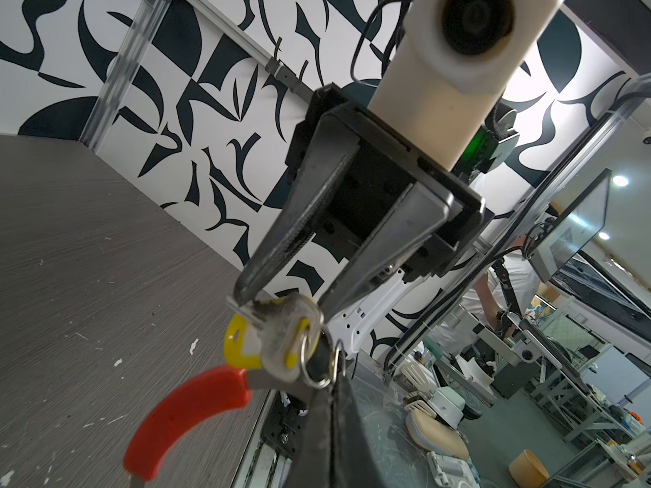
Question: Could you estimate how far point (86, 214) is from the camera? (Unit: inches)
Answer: From the lens, point (86, 214) is about 21.5 in away.

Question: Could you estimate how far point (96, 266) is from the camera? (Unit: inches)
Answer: From the lens, point (96, 266) is about 18.7 in away.

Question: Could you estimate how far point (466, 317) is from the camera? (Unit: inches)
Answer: From the lens, point (466, 317) is about 29.3 in away.

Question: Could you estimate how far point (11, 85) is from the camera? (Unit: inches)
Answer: From the lens, point (11, 85) is about 22.1 in away.

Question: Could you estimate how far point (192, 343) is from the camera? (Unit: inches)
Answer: From the lens, point (192, 343) is about 19.1 in away.

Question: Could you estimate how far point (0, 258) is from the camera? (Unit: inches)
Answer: From the lens, point (0, 258) is about 15.3 in away.

